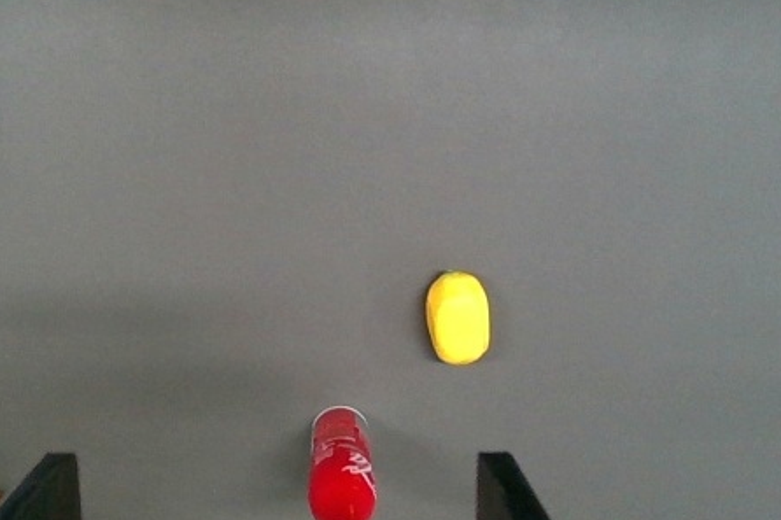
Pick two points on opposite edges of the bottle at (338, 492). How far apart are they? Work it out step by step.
True span ~ 5.0 cm
Edge pixels: (309, 492), (375, 492)
Span in the image = 375 - 309 = 66 px
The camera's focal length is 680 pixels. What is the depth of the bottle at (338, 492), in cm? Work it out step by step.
Distance = focal length * true span / span in the image = 680 * 5.0 / 66 = 51.5 cm
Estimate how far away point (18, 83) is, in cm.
56.9
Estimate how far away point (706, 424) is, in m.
0.617
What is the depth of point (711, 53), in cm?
56.1
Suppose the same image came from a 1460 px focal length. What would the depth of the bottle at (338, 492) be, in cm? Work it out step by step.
Distance = focal length * true span / span in the image = 1460 * 5.0 / 66 = 110.6 cm
